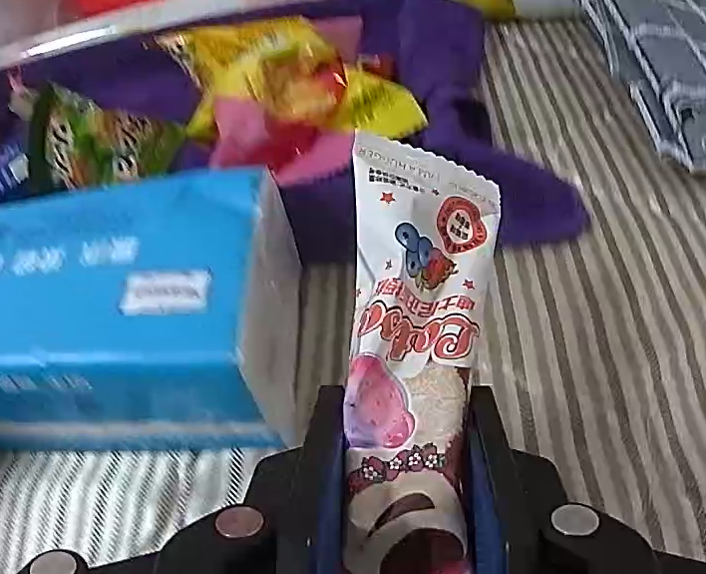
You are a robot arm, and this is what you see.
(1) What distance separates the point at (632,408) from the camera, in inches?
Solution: 7.2 inches
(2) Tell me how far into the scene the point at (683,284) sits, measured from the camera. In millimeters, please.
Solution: 213 millimeters
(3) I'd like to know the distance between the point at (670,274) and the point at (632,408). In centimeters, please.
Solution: 6.6 centimeters
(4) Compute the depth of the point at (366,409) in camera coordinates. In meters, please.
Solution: 0.104 meters
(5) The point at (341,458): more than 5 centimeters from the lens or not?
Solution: yes
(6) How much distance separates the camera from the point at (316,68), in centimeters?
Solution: 24.9 centimeters
